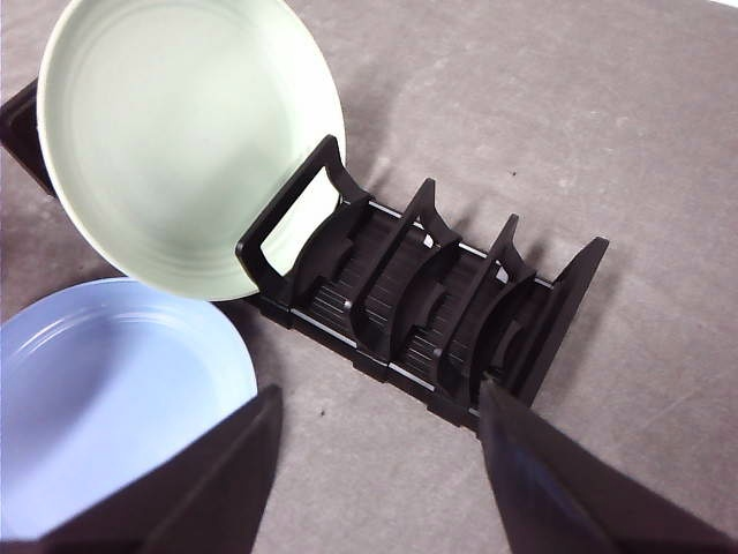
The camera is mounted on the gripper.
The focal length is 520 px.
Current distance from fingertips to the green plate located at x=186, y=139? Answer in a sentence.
From the end effector fingertips to the green plate located at x=186, y=139 it is 10.2 in.

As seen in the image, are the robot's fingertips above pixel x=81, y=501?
Yes.

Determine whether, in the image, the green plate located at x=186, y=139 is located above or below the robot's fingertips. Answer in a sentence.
The green plate located at x=186, y=139 appears above the robot's fingertips in the image.

